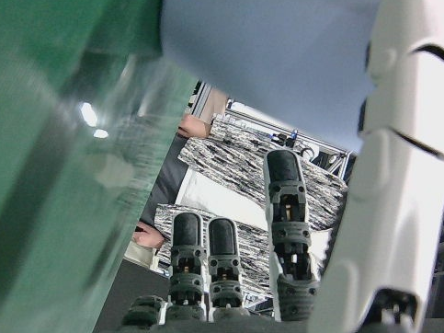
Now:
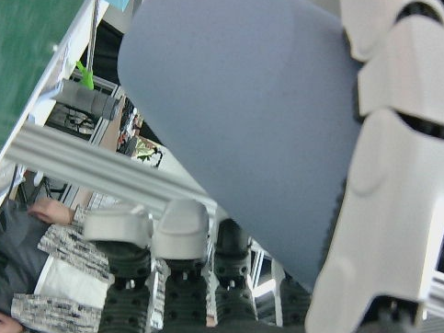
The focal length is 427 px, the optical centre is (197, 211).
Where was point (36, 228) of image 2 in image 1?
[176, 142]
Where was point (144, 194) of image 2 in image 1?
hidden
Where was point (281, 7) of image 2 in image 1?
out of view
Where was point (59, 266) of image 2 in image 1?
[198, 178]
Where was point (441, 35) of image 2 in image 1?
moved
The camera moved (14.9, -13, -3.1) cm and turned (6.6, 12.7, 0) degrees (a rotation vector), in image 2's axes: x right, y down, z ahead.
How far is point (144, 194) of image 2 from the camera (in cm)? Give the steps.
Match in image 1: hidden, so can't triangulate
Depth ≈ 61.3 cm
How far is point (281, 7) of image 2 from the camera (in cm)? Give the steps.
Match in image 1: out of view, so can't triangulate
Depth ≈ 13.2 cm
